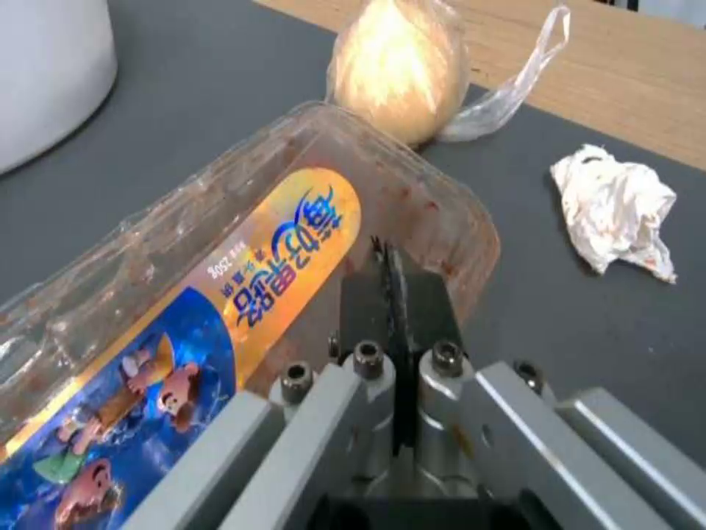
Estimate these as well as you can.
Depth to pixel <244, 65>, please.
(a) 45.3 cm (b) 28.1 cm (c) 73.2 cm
b
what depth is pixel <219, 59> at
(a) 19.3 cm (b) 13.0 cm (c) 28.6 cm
c
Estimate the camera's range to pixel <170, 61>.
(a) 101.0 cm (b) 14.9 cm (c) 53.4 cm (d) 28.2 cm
d
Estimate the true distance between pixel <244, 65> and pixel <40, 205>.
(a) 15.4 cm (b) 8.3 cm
a
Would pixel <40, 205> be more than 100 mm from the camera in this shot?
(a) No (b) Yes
b
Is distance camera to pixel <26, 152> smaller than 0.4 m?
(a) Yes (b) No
a
